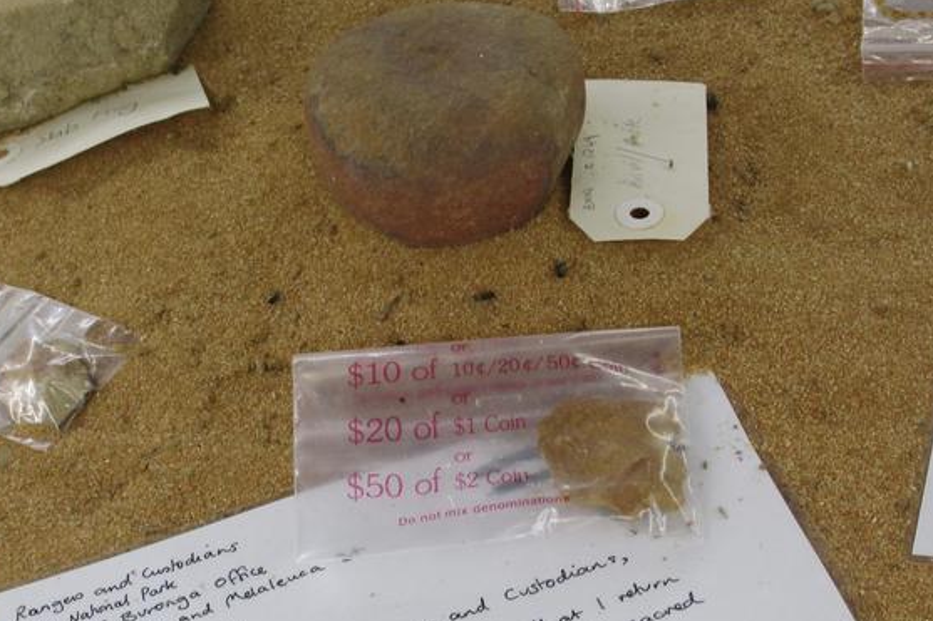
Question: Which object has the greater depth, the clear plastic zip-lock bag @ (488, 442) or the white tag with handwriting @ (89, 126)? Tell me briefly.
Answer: The white tag with handwriting, by depth.

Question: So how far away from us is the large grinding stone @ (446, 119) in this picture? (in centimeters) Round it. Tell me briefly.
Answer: Approximately 58 centimeters.

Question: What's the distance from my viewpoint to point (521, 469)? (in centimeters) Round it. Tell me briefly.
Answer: Around 56 centimeters.

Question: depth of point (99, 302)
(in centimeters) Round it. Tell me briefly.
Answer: I'd say 62 centimeters.

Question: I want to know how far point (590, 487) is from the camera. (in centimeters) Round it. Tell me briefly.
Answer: Point (590, 487) sits about 55 centimeters away.

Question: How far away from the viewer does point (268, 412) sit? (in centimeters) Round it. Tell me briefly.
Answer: About 59 centimeters from the camera.

